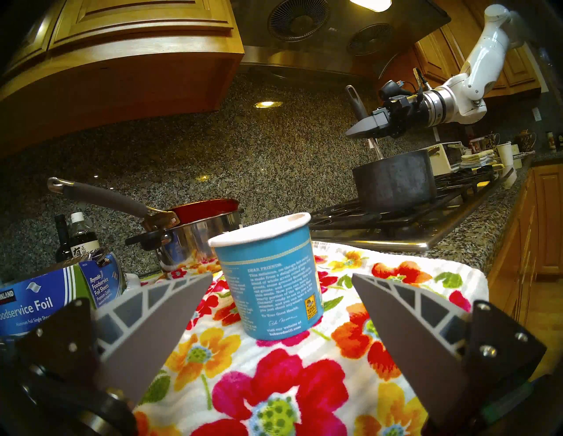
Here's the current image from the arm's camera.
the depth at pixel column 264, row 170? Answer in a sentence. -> Seen from the camera, pixel column 264, row 170 lies at a depth of 76.9 cm.
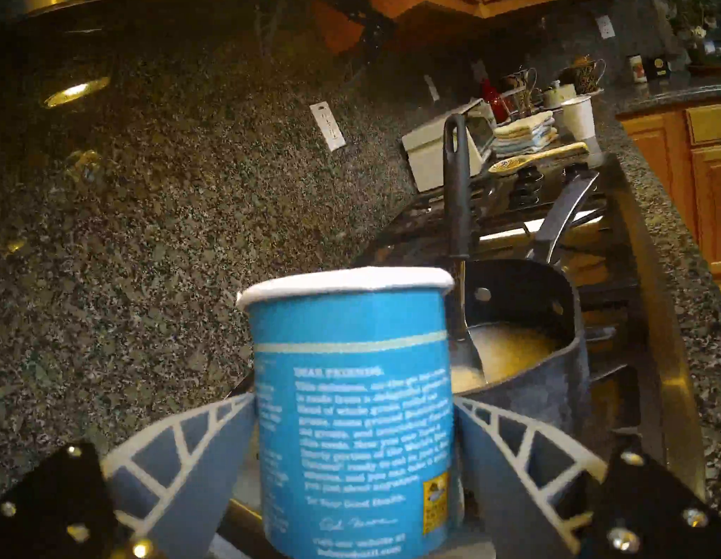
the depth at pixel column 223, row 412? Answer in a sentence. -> Seen from the camera, pixel column 223, row 412 lies at a depth of 9.3 cm.
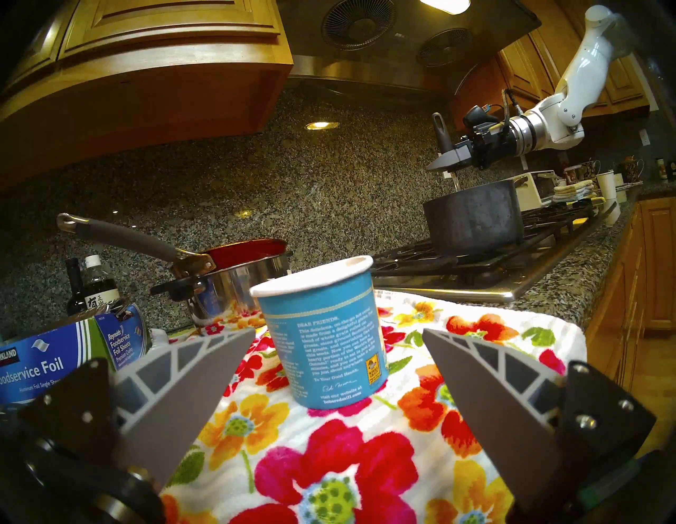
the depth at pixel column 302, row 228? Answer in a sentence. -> Seen from the camera, pixel column 302, row 228 lies at a depth of 74.4 cm.
